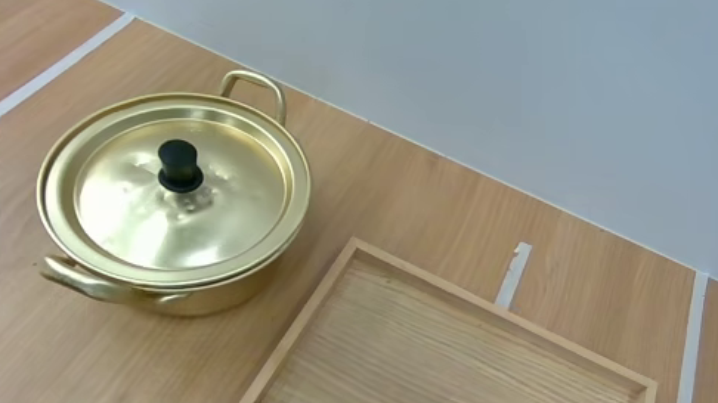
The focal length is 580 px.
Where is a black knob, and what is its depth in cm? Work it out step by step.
Position in the image: (180, 164)
Endpoints: (180, 139), (180, 192)
Span in pixels = 192 - 139 = 53 px
Actual span ≈ 3.4 cm
Distance from the camera = focal length · actual span / span in pixels = 580 · 3.4 / 53 = 37.2 cm
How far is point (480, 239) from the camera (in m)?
0.50
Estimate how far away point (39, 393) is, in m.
0.36
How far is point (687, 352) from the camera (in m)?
0.48
